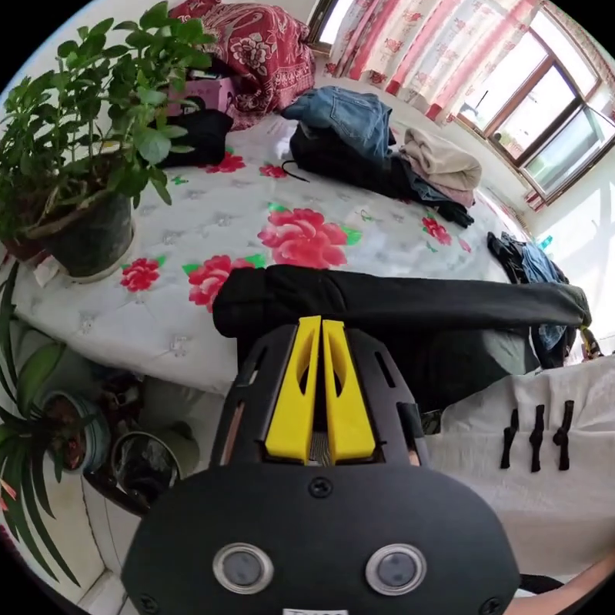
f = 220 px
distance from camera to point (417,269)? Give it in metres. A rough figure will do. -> Approximately 0.49 metres.
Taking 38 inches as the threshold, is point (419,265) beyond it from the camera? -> nope
